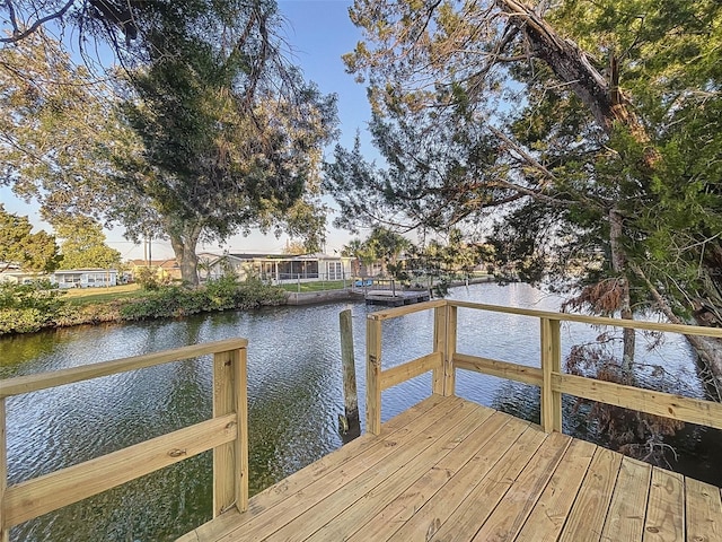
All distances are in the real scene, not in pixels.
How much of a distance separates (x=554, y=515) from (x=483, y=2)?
4493mm

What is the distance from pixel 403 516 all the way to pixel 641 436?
380cm

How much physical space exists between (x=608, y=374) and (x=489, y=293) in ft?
40.2

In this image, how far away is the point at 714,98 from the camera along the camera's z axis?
2361 mm

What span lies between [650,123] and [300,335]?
8.37 meters

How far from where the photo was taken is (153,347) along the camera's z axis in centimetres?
805

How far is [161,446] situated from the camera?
1188mm

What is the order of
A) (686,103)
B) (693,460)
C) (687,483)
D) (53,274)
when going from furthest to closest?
(53,274), (693,460), (686,103), (687,483)

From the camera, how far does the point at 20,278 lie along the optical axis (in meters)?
10.3

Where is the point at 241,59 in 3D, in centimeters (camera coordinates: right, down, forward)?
(-91, -161, 258)

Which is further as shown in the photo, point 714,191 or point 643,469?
point 714,191

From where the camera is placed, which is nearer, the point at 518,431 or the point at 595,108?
the point at 518,431

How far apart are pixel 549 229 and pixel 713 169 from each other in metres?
2.36

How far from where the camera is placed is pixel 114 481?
108cm

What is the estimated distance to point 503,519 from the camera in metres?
1.38

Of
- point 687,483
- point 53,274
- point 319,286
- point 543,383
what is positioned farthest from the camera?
point 319,286

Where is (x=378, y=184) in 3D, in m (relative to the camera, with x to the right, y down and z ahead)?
(0.22, -1.11, 4.35)

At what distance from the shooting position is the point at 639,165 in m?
2.45

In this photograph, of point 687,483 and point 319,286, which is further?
point 319,286

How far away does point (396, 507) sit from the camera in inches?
57.5

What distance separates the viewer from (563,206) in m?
3.59

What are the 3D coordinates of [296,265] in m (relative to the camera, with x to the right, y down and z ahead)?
(-4.48, -0.35, 23.34)

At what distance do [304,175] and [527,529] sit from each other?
149 inches
